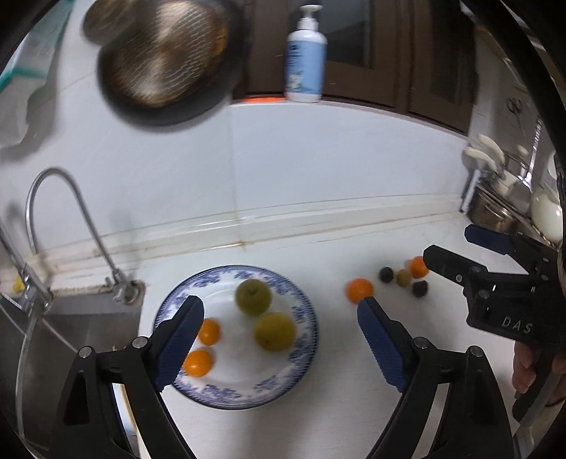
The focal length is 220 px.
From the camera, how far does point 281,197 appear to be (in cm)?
39.2

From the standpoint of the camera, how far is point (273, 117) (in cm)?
29.8

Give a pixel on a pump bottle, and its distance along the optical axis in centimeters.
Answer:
(306, 60), 25.2 centimeters

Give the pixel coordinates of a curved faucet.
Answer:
(86,216)

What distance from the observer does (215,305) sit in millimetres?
294

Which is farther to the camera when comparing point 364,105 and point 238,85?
point 364,105

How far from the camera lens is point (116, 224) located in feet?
1.060

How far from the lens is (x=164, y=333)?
0.249 ft

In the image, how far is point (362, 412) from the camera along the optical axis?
177mm

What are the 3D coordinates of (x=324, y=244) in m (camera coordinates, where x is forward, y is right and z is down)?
(0.415, 0.085, 0.010)

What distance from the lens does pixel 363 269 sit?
1.188 ft

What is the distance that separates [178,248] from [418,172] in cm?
56.5

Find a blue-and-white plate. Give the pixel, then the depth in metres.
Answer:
(305, 318), 0.275 metres

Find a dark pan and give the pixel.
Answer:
[163, 64]

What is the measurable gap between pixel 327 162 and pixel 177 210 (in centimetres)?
28.0

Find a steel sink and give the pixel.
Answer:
[71, 325]

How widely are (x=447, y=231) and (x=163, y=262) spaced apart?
2.243 feet

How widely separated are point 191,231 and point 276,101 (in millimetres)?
267

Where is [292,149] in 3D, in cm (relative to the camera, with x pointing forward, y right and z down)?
(34.0, 1.9, -15.0)

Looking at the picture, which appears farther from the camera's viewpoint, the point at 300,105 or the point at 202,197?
the point at 202,197

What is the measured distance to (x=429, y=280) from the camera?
1.100 feet

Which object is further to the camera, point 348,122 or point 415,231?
point 415,231
